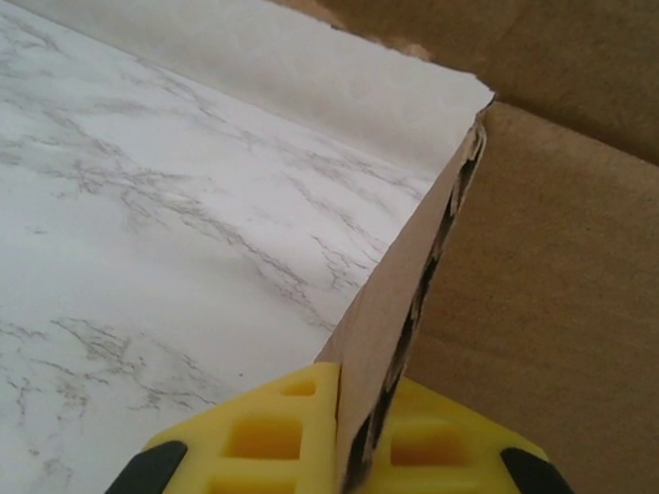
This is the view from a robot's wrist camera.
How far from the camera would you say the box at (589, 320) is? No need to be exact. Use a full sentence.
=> Along the camera's viewing axis, the box at (589, 320) is 0.10 m out.
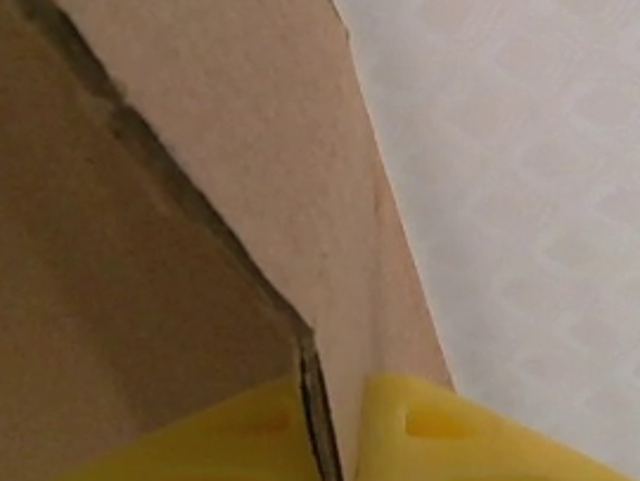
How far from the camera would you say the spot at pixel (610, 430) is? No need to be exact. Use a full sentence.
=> Along the camera's viewing axis, the spot at pixel (610, 430) is 0.62 m out.
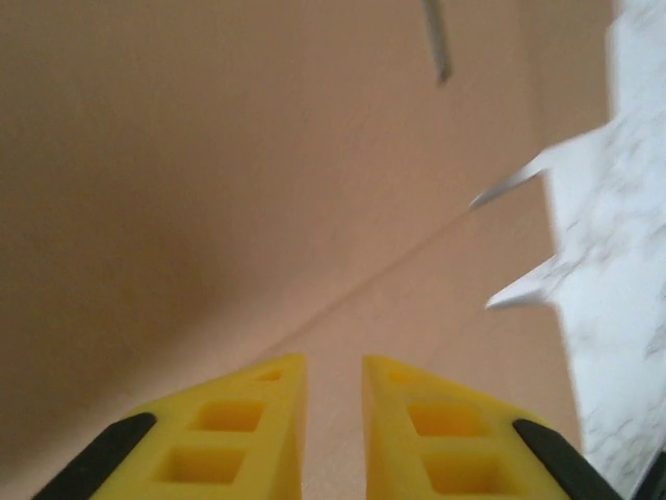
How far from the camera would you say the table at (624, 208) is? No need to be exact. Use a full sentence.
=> Along the camera's viewing axis, the table at (624, 208) is 0.28 m out.
